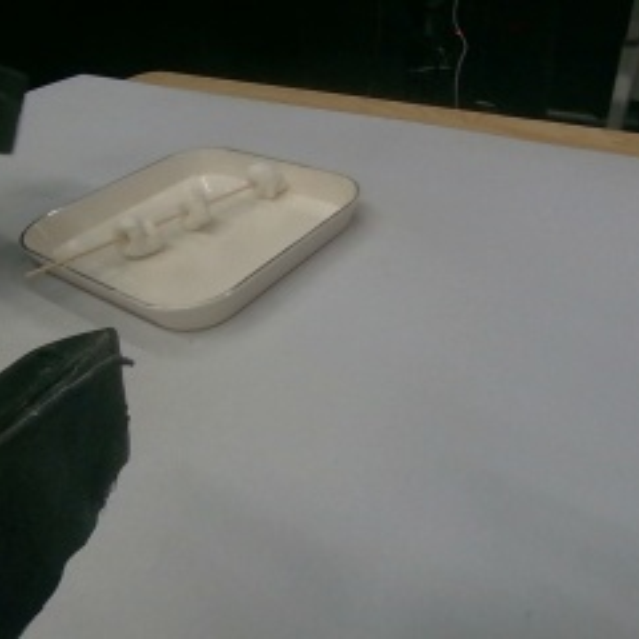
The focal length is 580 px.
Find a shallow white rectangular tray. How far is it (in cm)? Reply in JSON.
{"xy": [185, 286], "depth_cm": 29.5}
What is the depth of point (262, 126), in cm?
48.2
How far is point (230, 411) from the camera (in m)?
0.226
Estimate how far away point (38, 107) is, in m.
0.564
